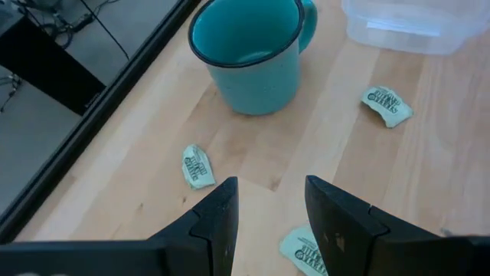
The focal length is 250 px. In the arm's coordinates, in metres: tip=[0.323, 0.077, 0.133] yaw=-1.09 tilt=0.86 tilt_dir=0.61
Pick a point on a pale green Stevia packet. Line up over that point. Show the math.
Pale green Stevia packet: pixel (381, 99)
Spot straight below the gripper: (281, 232)
Offset right in the image ~ 0.117 m
Offset up in the image ~ 0.129 m
Image right, in the arm's axes = (cos(yaw), sin(yaw)) = (cos(-1.09), sin(-1.09)) = (0.462, -0.887)
Image up, in the arm's axes = (-sin(yaw), cos(yaw)) = (0.887, 0.462)
Move = offset right * image right + offset up * image up = 0.117 * (0.462, -0.887) + 0.129 * (0.887, 0.462) = (0.168, -0.044) m
Goal = tip + move = (0.323, 0.077) + (0.168, -0.044) = (0.491, 0.033) m
Length of the move = sqrt(0.168**2 + (-0.044)**2) = 0.174 m
Lined up already (within 0.02 m)? 0.174 >= 0.02, so no
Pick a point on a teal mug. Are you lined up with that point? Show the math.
Teal mug: pixel (250, 34)
Spot straight below the gripper: (281, 232)
Offset right in the image ~ -0.019 m
Offset up in the image ~ 0.220 m
Image right, in the arm's axes = (cos(yaw), sin(yaw)) = (cos(-1.09), sin(-1.09)) = (0.462, -0.887)
Image up, in the arm's axes = (-sin(yaw), cos(yaw)) = (0.887, 0.462)
Move = offset right * image right + offset up * image up = -0.019 * (0.462, -0.887) + 0.220 * (0.887, 0.462) = (0.186, 0.118) m
Goal = tip + move = (0.323, 0.077) + (0.186, 0.118) = (0.509, 0.195) m
Length of the move = sqrt(0.186**2 + 0.118**2) = 0.220 m
Lined up (within 0.02 m)? 0.220 >= 0.02, so no
